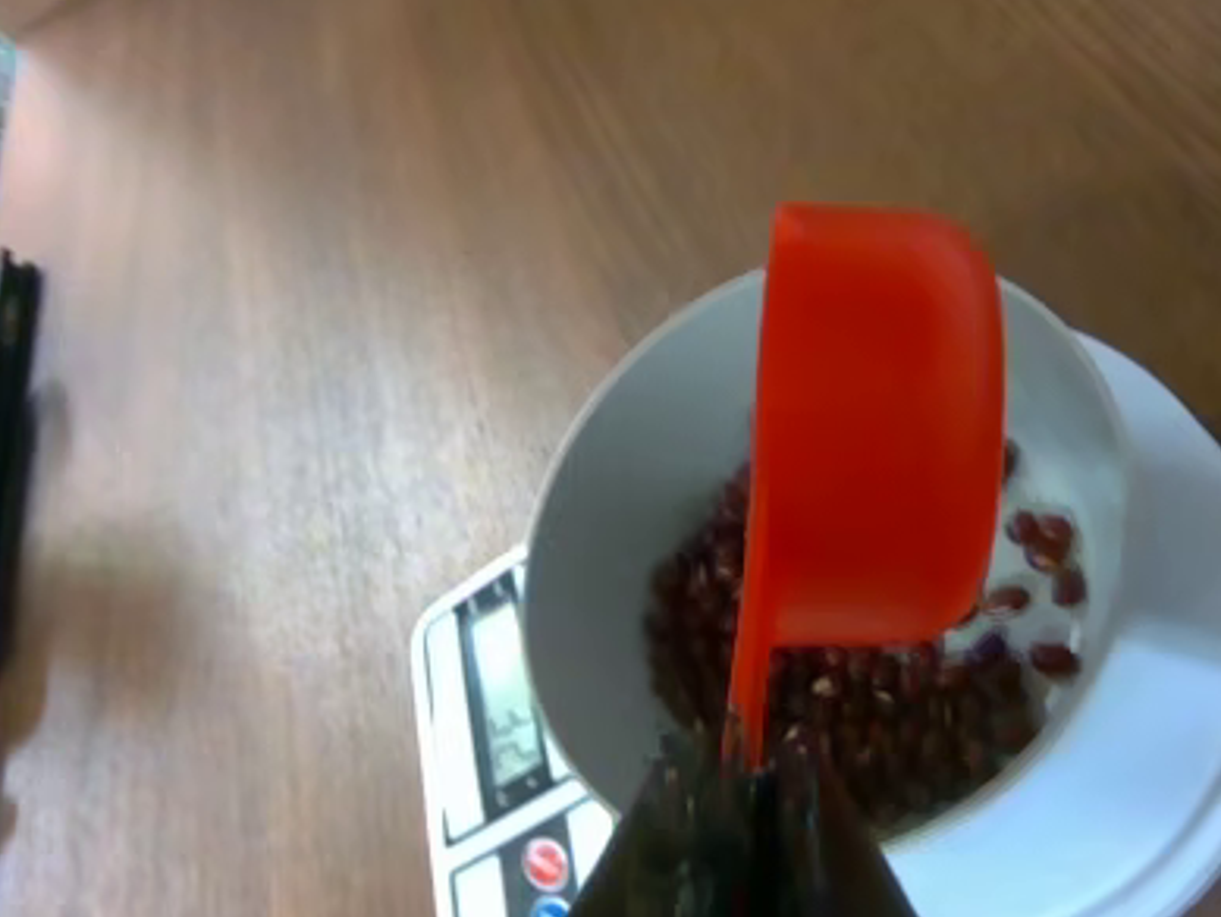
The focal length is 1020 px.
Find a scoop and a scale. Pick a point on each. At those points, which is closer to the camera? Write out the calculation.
Scoop: at (883, 340), depth ≈ 10.5 cm
Scale: at (1191, 745), depth ≈ 18.6 cm
Depths: 10.5 < 18.6
Closer to the camera: scoop
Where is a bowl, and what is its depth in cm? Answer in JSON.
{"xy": [654, 450], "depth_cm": 22.8}
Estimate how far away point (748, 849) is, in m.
0.08
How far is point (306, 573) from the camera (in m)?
0.37
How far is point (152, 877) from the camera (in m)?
0.33
